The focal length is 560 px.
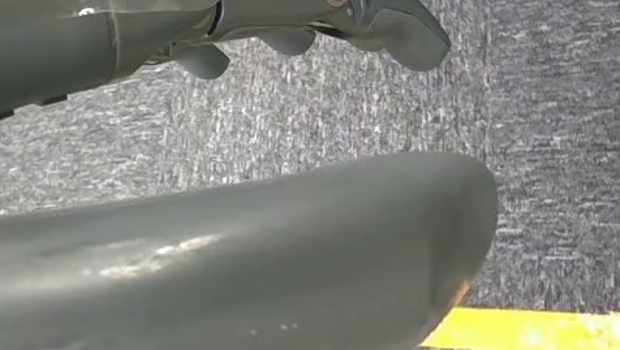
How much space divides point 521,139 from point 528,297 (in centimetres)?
17.1

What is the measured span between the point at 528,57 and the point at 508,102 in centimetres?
5.6

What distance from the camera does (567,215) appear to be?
587 mm

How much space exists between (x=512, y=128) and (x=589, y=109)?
78 millimetres

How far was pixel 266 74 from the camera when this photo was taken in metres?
0.79

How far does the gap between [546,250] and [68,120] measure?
744 mm

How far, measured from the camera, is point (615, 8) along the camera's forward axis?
2.065 ft

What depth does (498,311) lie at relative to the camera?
585 mm

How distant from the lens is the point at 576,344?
0.55 meters

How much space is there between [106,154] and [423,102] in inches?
19.31

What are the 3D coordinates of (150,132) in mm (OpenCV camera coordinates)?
(-241, -64, 839)

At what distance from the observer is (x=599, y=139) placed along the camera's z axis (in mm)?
596

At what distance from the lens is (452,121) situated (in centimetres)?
66.4

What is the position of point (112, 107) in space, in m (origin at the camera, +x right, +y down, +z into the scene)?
(-0.315, -0.108, 0.884)

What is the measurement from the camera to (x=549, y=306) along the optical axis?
0.57m

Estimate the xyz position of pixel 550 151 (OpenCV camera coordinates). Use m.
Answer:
(0.256, -0.025, 0.612)

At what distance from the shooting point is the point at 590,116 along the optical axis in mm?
606
